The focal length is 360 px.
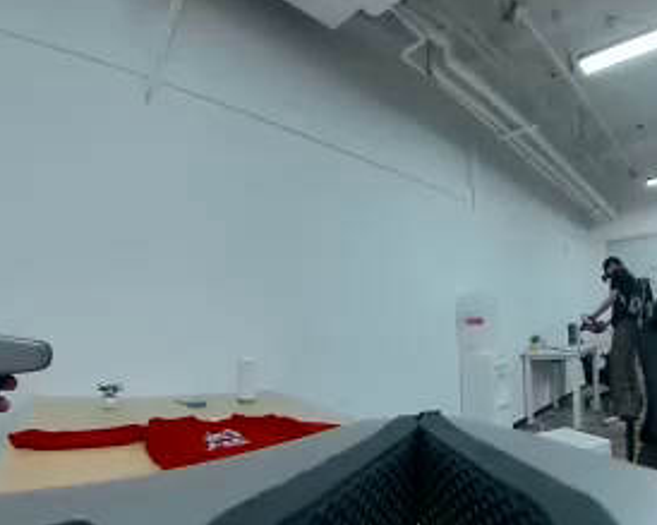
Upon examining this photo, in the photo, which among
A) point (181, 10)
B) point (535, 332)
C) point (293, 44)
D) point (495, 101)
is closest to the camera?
point (181, 10)

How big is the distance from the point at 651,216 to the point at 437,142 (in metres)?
3.879

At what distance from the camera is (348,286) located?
2.134 m

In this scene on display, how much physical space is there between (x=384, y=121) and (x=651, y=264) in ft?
14.602

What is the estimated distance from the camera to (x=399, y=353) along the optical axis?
2.296 m

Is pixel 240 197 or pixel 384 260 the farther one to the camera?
pixel 384 260

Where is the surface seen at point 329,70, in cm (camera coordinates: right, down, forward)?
(-3.3, -125.8, 223.6)

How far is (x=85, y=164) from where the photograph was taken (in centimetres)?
140.4

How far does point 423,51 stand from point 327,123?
0.877m

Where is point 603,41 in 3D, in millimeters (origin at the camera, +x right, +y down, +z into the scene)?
(2450, -2082, 2377)

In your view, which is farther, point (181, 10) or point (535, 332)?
point (535, 332)

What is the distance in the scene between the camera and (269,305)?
6.009 feet

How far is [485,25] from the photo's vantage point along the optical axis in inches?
101.21

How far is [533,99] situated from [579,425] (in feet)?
10.875

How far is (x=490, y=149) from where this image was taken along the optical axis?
3.395 m

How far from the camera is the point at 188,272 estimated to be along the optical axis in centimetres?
162.5

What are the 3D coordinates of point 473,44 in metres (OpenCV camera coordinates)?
(1.017, -1.643, 2.276)

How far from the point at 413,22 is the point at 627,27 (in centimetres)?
220.0

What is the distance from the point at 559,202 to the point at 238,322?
4.700m

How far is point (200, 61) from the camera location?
173.1 cm

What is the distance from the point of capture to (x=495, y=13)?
2.429 m

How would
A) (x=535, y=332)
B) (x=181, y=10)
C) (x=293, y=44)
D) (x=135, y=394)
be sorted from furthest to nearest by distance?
(x=535, y=332) → (x=293, y=44) → (x=181, y=10) → (x=135, y=394)

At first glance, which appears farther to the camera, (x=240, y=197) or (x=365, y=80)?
(x=365, y=80)
